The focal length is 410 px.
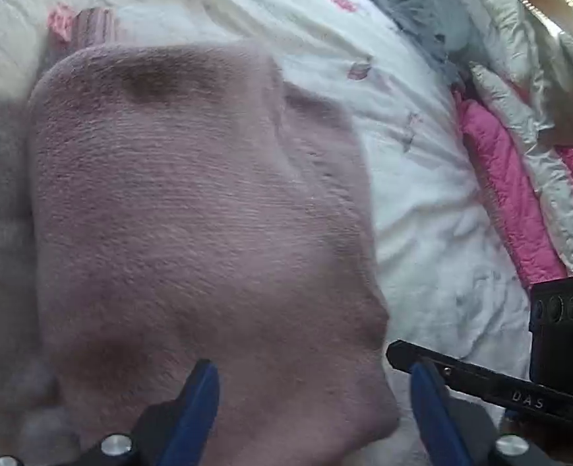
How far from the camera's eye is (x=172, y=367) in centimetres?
13.3

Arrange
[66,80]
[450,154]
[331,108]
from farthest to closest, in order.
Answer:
[450,154] → [331,108] → [66,80]

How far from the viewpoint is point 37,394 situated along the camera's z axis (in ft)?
0.41

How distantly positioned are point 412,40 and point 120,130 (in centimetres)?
92.6

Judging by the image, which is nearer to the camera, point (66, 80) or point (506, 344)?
point (66, 80)

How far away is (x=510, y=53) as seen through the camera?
0.91 meters

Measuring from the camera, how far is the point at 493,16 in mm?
977

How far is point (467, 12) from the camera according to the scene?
102.5cm

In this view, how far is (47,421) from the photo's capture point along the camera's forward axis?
0.405 ft

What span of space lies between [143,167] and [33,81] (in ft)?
0.27

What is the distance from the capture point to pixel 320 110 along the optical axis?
0.934 feet

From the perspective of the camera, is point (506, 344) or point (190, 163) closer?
point (190, 163)

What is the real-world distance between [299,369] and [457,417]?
0.11 metres

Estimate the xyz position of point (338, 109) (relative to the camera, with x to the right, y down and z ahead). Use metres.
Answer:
(0.039, -0.096, 0.301)

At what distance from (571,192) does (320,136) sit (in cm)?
81.0

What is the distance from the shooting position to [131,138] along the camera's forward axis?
5.84 inches

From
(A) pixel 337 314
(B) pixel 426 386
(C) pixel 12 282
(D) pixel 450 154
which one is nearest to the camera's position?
(B) pixel 426 386

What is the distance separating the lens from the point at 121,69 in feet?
0.51

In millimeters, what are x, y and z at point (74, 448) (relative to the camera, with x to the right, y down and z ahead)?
(-87, 83, 129)

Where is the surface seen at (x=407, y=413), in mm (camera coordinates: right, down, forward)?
(104, 155, 313)

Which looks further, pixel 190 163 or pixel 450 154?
pixel 450 154

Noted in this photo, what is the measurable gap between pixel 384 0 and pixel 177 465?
1155 mm

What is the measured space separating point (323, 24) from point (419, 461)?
0.54 m
